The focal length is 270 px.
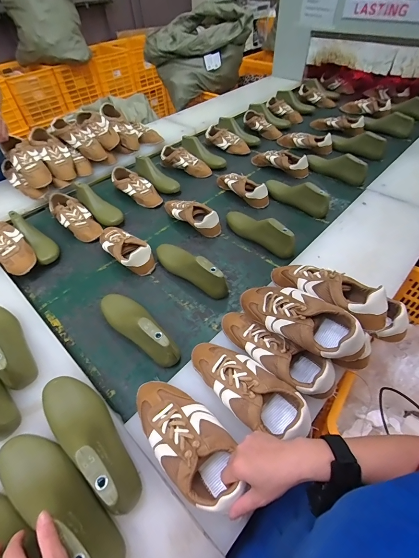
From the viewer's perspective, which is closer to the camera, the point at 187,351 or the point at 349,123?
the point at 187,351

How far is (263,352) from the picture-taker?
51.6 cm

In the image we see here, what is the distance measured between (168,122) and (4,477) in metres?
1.487

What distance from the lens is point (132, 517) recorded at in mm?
413

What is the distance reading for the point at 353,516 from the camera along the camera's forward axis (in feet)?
0.802

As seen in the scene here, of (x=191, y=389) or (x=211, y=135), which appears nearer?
(x=191, y=389)

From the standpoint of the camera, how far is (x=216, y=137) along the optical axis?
1272 millimetres

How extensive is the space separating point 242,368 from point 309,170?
967 millimetres

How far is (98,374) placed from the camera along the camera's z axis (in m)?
0.607

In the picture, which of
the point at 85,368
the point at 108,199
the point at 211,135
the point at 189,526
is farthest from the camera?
the point at 211,135

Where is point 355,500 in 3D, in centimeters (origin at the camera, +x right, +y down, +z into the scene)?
(13.9, 21.1, 26.1)

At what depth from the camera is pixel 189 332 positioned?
672 mm

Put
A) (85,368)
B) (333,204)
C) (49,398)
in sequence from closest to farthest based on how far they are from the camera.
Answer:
(49,398) < (85,368) < (333,204)

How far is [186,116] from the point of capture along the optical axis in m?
1.422

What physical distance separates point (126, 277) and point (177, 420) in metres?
0.446

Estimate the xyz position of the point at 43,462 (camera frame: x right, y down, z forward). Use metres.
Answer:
(-0.261, 0.289, 0.436)

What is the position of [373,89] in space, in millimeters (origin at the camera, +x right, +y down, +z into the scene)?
(1124, -1306, 1874)

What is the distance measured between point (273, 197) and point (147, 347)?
2.317 ft

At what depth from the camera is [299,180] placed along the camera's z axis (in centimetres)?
114.1

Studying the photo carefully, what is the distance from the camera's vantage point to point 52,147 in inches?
41.04

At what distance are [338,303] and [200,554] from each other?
44.0cm

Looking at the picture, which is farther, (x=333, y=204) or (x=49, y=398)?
(x=333, y=204)

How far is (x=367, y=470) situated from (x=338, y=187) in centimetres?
102.2
